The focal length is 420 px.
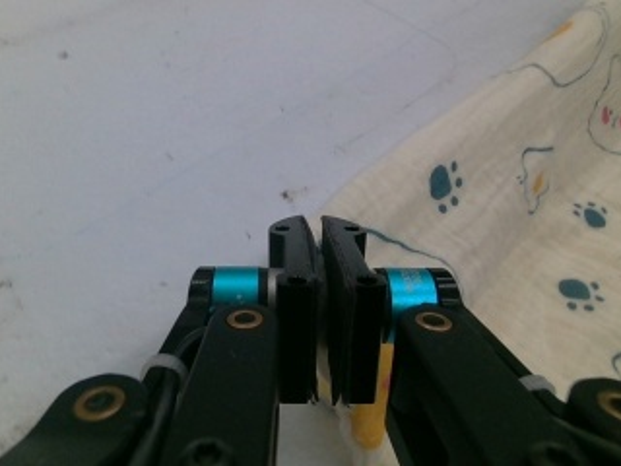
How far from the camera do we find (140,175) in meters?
0.18

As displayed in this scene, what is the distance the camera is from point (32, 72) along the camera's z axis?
0.21 metres

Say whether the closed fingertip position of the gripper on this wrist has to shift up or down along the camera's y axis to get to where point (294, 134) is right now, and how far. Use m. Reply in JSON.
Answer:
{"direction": "up", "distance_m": 0.056}

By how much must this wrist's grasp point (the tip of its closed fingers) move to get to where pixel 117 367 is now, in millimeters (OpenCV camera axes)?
(-63, 37, 20)

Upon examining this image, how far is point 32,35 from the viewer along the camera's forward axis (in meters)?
0.23

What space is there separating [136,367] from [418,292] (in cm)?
10.0

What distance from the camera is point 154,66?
22.6 cm

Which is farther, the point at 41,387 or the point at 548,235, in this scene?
the point at 548,235

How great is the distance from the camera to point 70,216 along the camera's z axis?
164 mm

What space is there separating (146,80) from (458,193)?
0.550 ft

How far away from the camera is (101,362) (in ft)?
0.44

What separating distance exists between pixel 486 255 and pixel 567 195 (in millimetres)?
65

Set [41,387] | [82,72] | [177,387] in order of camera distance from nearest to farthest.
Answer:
[177,387], [41,387], [82,72]

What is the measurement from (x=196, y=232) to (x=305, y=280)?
0.10 m

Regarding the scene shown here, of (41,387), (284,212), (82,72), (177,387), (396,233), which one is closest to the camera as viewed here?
(177,387)

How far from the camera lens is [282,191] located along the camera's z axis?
0.19 meters

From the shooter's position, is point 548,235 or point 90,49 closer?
point 548,235

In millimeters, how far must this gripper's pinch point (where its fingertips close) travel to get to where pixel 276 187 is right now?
81

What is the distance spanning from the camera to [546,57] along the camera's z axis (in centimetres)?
19.7

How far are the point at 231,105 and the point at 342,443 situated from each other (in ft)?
0.54

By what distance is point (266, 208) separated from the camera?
0.18 meters

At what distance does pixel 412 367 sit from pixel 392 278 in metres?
0.02

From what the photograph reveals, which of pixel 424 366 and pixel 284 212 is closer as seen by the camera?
pixel 424 366

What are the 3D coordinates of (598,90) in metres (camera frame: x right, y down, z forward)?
(0.145, -0.072, 0.226)

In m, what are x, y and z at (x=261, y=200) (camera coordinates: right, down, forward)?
(-0.022, -0.014, 0.183)

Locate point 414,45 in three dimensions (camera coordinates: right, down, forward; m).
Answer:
(0.065, -0.119, 0.273)

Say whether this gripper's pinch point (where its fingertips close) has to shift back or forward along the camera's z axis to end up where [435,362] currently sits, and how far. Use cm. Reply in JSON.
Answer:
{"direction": "back", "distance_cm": 5.1}
